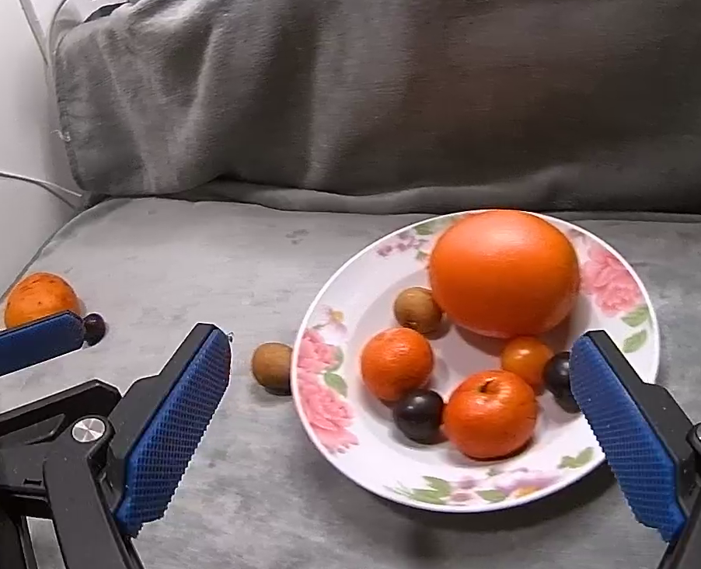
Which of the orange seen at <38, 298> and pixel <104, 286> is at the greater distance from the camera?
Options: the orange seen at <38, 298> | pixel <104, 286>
pixel <104, 286>
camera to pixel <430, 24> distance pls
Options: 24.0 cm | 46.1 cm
24.0 cm
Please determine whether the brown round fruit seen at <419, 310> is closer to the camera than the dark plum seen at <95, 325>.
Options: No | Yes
Yes
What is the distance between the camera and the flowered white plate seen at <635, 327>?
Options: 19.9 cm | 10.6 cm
19.9 cm
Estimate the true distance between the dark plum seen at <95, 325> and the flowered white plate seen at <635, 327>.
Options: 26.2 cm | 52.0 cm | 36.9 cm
36.9 cm
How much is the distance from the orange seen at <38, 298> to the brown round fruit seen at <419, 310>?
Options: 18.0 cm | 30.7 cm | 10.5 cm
30.7 cm
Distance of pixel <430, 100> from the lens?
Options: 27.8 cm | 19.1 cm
27.8 cm
